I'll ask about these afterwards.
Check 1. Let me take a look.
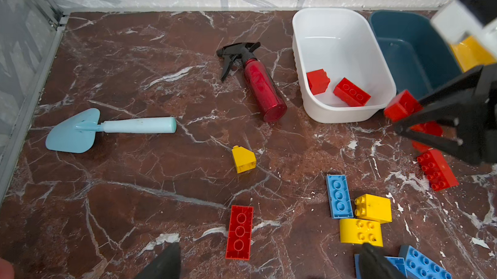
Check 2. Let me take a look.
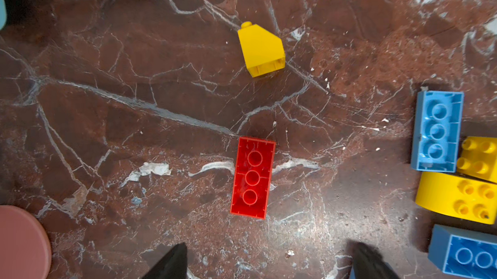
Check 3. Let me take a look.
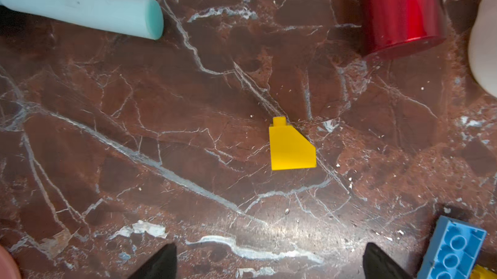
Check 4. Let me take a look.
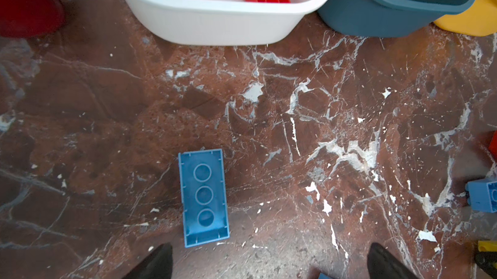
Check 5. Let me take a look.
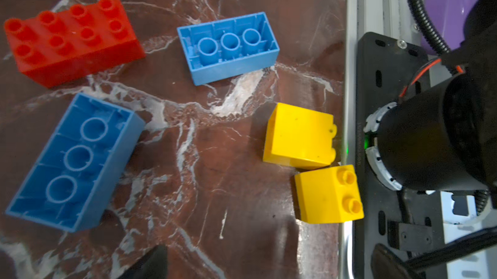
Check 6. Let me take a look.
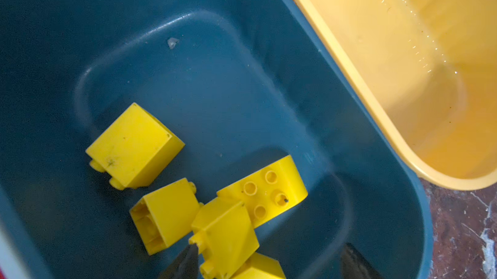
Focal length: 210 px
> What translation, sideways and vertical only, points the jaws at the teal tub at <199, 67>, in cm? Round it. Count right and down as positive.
[-6, -6]
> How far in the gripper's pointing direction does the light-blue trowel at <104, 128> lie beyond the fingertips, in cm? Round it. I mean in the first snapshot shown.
24
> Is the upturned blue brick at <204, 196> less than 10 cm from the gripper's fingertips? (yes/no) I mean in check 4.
Yes
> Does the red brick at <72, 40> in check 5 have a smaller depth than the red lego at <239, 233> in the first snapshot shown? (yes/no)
Yes
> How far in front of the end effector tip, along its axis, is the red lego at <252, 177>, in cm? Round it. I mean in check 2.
8
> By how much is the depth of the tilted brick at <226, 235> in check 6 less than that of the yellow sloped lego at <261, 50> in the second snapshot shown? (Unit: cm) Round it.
4
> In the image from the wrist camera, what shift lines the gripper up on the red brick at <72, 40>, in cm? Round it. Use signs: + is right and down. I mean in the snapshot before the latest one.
[-12, -8]
